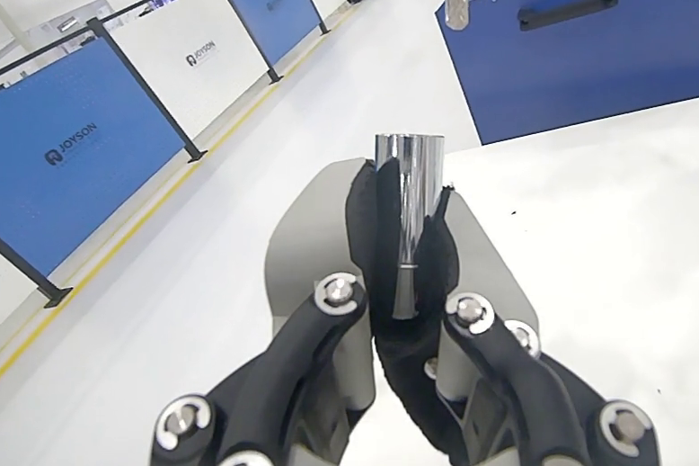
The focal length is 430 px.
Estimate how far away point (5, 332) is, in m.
2.298
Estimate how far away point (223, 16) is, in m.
3.702
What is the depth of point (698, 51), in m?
0.595
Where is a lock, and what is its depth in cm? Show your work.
Pixel: (409, 187)
Opposite edges: (402, 314), (410, 134)
Apparent size = sqrt((410 - 402)^2 + (314 - 134)^2) = 180 px
True size: about 4.8 cm
Depth = focal length * true size / apparent size = 430 * 4.8 / 180 = 11.5 cm
